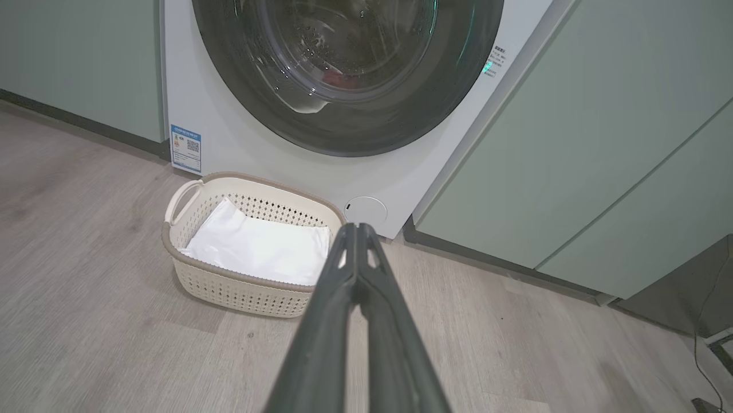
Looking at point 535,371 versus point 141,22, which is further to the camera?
point 535,371

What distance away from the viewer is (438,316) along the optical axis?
69.4cm

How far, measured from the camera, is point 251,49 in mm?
507

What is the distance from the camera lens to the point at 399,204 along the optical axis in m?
0.72

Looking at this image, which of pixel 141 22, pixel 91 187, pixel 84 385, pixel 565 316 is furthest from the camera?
pixel 565 316

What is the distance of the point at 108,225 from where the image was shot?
563 mm

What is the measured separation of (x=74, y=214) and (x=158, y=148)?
23.7 cm

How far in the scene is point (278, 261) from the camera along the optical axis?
586 millimetres

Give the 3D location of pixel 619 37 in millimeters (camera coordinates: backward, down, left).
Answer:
(-461, -276, -439)

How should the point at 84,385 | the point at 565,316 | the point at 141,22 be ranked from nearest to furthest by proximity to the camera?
the point at 84,385 → the point at 141,22 → the point at 565,316

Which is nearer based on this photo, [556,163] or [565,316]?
[556,163]

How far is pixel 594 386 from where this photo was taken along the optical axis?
0.71 meters

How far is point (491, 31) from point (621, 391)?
991 millimetres

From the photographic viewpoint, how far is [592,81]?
0.51 meters

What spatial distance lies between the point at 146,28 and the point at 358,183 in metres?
0.51

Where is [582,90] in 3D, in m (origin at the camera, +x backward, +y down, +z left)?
(-0.521, -0.204, -0.413)

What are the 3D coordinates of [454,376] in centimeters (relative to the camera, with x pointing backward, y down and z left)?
(-59.4, 38.3, -19.2)

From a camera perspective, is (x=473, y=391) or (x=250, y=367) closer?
(x=250, y=367)

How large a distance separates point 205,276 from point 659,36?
0.87 m

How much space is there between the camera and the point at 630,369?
31.85 inches

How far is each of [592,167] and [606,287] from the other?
543 millimetres

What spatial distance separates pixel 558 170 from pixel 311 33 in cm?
60.2

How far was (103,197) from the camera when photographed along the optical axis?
607 mm
